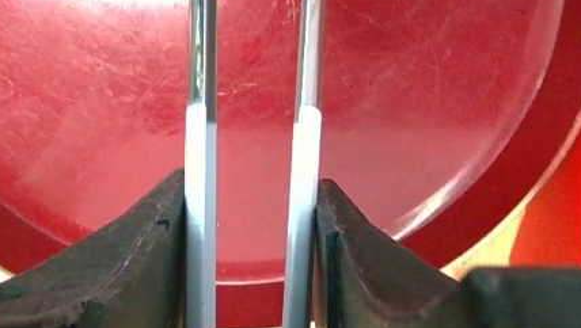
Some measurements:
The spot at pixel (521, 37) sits 23.4 centimeters from the camera.
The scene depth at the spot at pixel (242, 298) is 29.8 centimeters.
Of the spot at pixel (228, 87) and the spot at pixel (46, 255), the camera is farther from the spot at pixel (46, 255).
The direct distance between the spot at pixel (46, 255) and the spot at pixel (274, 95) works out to 13.9 centimeters.
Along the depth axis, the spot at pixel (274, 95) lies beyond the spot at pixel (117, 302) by 16.9 centimeters.
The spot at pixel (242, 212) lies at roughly 28.0 centimeters from the camera.
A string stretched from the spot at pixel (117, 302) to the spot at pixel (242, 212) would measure 20.1 centimeters.
